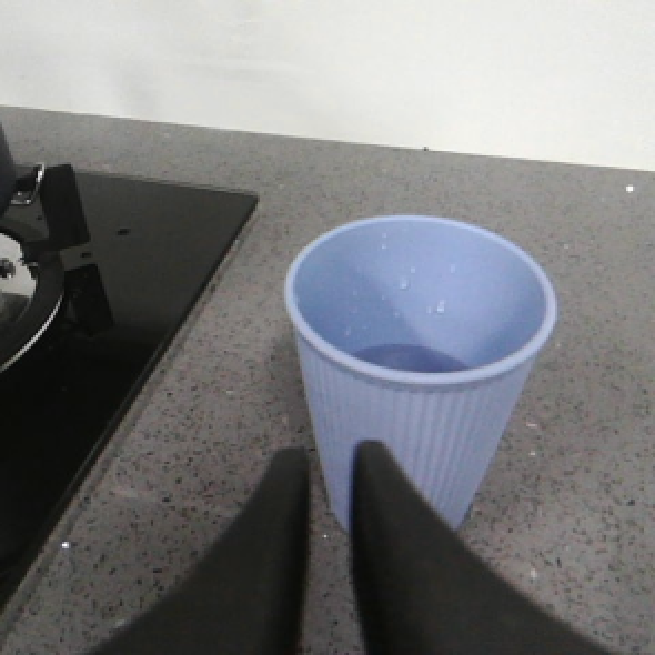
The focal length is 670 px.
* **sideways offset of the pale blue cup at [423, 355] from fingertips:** right 3.7 cm
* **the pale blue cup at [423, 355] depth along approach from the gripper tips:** 13.9 cm
